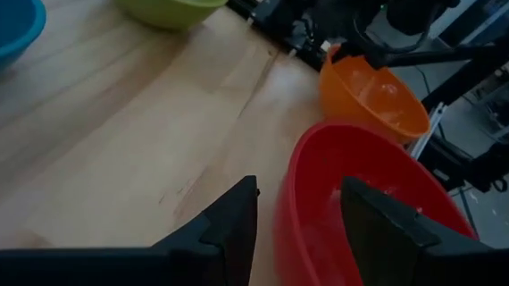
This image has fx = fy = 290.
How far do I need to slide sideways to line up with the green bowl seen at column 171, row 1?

left: 5.6 inches

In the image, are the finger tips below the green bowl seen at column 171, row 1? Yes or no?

yes

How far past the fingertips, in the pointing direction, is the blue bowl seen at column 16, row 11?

7.1 inches

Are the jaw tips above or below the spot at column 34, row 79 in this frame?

below

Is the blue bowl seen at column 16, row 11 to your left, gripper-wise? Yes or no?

yes

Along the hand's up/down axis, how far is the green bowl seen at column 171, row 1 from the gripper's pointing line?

up: 3.8 inches

